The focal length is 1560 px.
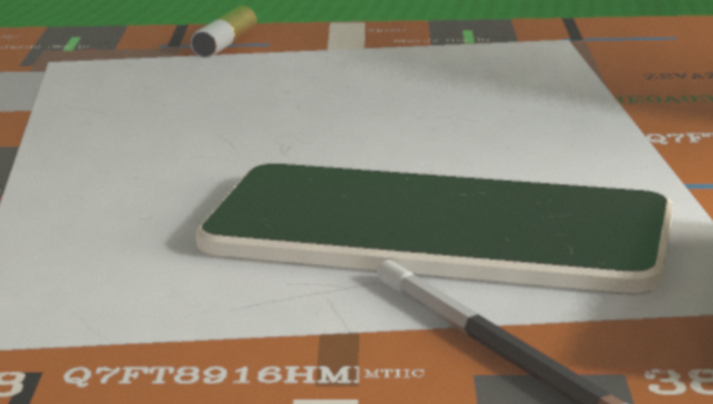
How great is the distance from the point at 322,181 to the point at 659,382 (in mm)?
175

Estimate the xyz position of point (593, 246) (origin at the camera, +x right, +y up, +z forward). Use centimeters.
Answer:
(7.9, -1.5, 52.7)

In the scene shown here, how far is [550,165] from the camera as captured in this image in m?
0.624

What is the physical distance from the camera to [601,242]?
530 millimetres

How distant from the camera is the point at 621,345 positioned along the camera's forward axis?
479mm

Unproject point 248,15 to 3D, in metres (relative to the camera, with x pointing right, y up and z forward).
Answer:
(-0.056, 0.096, 0.803)

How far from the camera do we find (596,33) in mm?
801

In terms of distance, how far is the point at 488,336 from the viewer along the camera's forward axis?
0.473 metres

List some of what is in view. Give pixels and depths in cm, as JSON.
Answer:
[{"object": "battery", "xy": [223, 32], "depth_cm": 77.6}, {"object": "phone", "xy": [445, 227], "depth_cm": 54.5}, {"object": "pencil", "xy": [514, 350], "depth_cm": 46.3}]

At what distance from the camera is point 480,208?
561 millimetres

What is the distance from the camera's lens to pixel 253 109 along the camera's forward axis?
27.38 inches

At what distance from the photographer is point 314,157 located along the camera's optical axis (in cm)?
63.7

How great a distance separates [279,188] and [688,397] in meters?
0.191
